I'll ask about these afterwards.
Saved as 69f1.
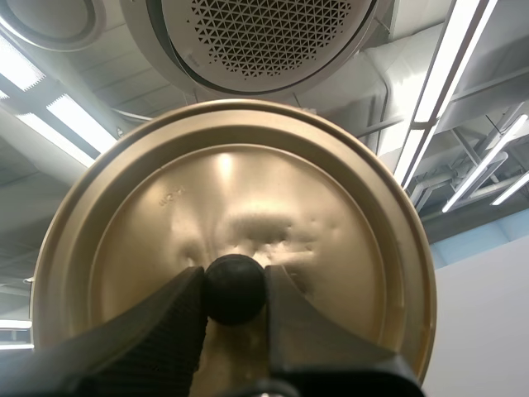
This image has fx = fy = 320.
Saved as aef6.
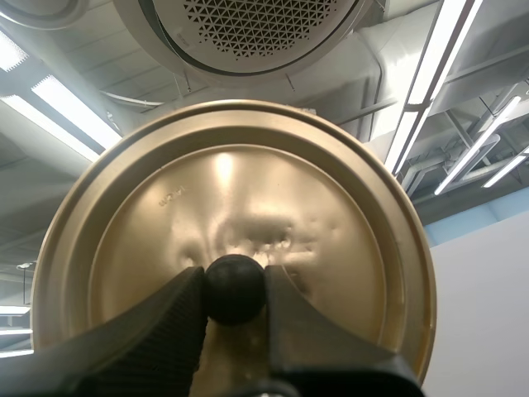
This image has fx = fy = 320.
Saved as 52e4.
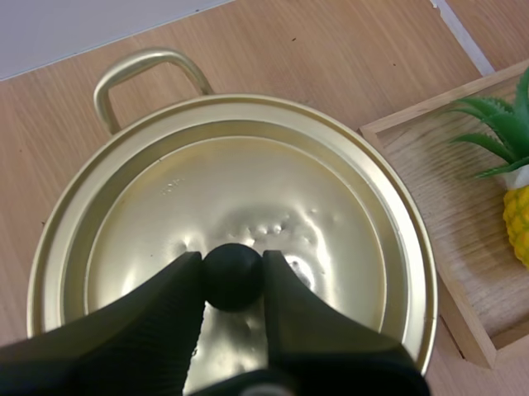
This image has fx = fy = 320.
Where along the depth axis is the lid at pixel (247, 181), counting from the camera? 0.15 m.
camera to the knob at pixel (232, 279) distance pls 0.12 m.
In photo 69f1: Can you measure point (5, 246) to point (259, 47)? 2.25 m.
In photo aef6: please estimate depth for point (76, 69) 1.61 m.
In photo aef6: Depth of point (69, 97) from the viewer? 1.13 m.
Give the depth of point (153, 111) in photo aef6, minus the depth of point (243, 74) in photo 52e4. 1.68 m.
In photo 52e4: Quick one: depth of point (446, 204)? 0.22 m.
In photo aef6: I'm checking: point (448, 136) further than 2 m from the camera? Yep.
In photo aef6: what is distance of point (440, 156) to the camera 2.92 m.
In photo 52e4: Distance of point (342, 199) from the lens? 0.15 m.
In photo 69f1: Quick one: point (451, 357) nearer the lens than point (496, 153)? Yep.
